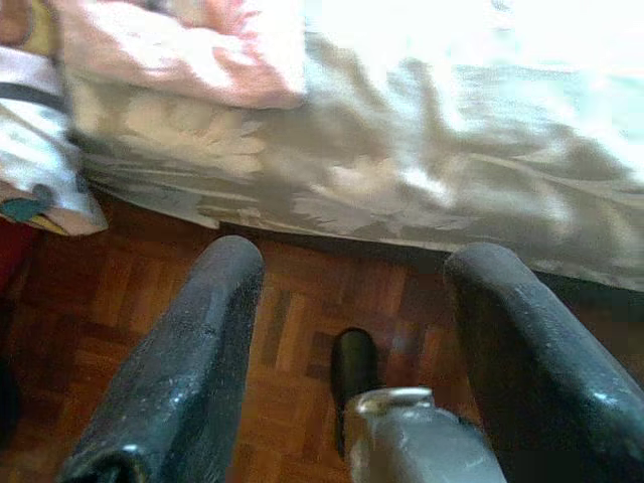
how far between pixel (369,129) and the wooden floor located at (121,322)
Answer in inches.
23.7 inches
Farther one, pixel (369,129) or the wooden floor located at (121,322)?
the wooden floor located at (121,322)
If I'm looking through this camera, how far away is pixel (293,339)? Answer in inches.
25.8 inches
What's the depth to pixel (262,39)? Answer in inches.
8.2 inches
